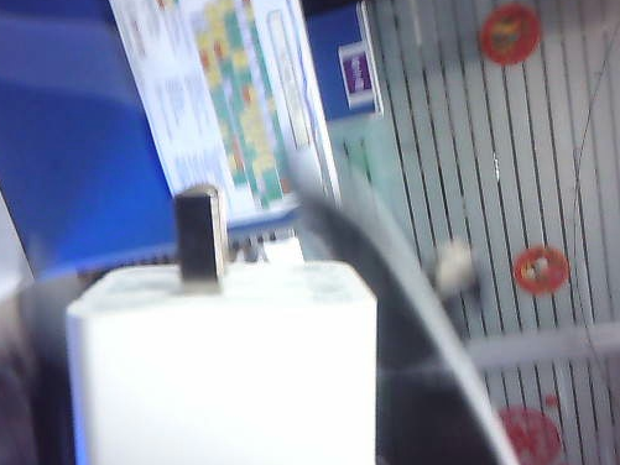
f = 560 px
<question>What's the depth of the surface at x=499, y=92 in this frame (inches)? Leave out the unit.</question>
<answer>61.5</answer>
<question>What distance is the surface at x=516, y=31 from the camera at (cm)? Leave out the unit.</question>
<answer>152.9</answer>
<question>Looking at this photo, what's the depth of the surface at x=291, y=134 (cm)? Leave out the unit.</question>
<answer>62.8</answer>
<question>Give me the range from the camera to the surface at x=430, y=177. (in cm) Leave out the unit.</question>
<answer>163.1</answer>
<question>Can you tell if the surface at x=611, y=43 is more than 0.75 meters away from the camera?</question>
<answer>Yes</answer>
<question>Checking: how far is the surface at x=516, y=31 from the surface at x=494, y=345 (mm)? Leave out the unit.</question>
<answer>886</answer>
